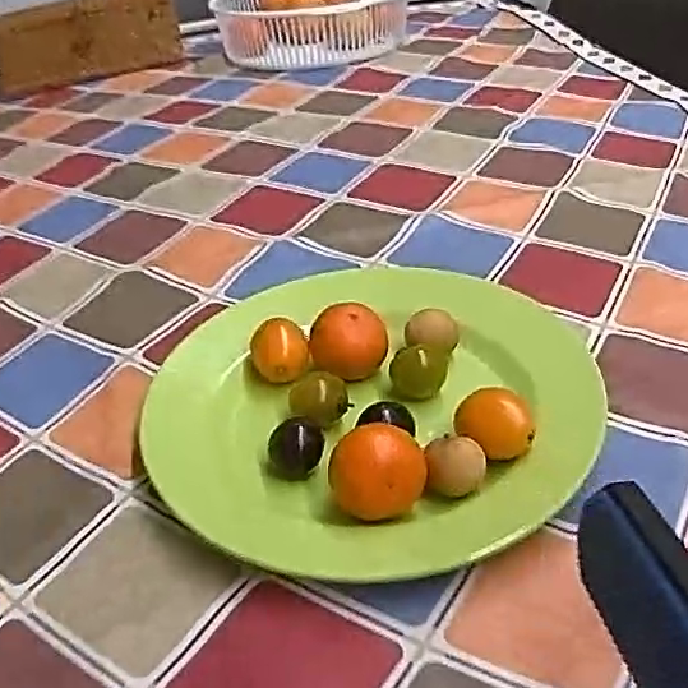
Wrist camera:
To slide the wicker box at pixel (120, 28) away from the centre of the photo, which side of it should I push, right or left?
right
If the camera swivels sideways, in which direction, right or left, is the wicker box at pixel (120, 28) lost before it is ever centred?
right
